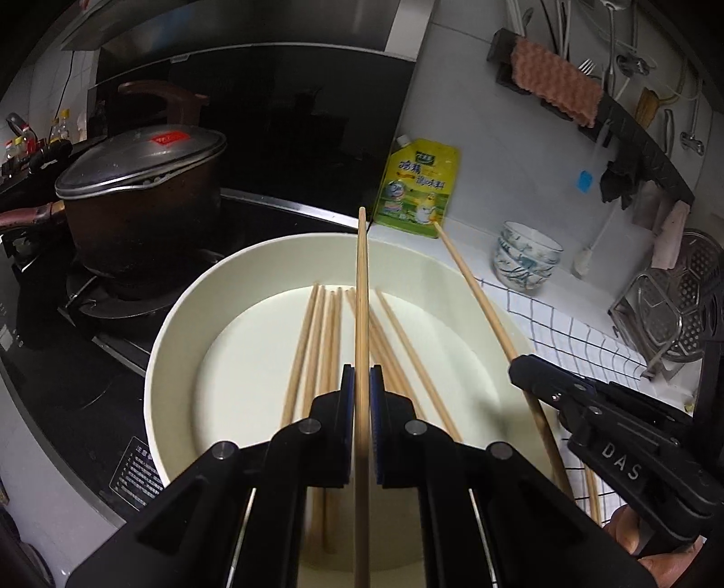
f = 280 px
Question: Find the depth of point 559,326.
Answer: 37.8 centimetres.

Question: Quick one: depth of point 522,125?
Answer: 36.1 centimetres.

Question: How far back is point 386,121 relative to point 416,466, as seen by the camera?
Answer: 28.2 centimetres.

